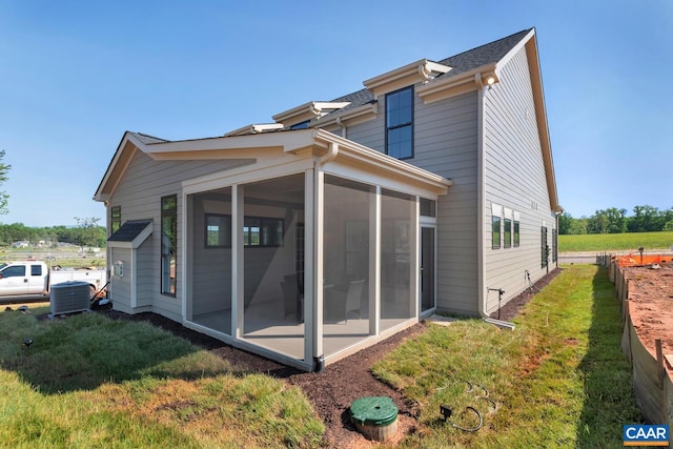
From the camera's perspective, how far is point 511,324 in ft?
19.1

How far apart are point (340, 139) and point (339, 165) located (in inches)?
17.5

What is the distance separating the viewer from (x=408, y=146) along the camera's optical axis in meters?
7.65

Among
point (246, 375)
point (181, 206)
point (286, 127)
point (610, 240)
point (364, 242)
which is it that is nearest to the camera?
point (246, 375)

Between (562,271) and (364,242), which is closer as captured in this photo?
(364,242)

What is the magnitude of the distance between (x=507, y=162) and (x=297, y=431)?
807cm

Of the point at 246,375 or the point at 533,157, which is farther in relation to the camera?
the point at 533,157

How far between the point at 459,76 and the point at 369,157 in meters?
3.60

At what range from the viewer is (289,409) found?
3.06 metres

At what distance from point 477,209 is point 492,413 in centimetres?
431

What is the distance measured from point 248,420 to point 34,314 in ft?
25.8

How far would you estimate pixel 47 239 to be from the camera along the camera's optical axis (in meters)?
54.8

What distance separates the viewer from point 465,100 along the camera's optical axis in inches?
263

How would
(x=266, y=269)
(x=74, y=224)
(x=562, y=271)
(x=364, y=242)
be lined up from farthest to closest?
(x=74, y=224) > (x=562, y=271) > (x=266, y=269) > (x=364, y=242)

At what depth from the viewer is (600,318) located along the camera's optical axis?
20.8 ft

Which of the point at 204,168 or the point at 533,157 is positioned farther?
the point at 533,157

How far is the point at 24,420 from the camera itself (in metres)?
2.94

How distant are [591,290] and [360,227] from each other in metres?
8.94

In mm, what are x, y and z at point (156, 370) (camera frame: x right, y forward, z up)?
(-2412, 4098, -1955)

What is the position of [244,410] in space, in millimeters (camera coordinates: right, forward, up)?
(-938, 3123, -1897)

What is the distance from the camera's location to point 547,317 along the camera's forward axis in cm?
657

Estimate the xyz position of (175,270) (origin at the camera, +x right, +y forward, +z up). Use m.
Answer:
(-3.49, 6.63, -1.00)

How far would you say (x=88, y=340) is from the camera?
5289 mm
